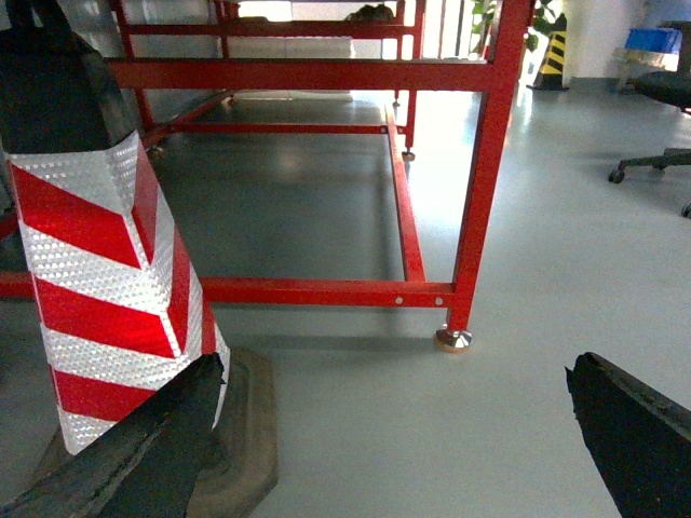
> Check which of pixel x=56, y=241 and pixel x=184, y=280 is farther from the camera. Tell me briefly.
Pixel x=184, y=280.
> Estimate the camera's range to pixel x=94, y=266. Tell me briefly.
Close to 47.6 cm.
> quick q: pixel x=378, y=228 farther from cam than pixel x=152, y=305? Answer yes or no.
Yes
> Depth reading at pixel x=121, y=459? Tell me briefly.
About 6.7 cm.
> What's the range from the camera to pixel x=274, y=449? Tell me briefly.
Somewhere near 70.0 cm.
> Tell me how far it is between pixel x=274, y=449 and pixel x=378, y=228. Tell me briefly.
Looks like 90.3 cm.
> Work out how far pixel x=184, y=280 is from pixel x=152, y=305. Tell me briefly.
Somewhere around 8.7 cm.
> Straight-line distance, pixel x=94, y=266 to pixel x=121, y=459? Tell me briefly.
Roughly 47.9 cm.
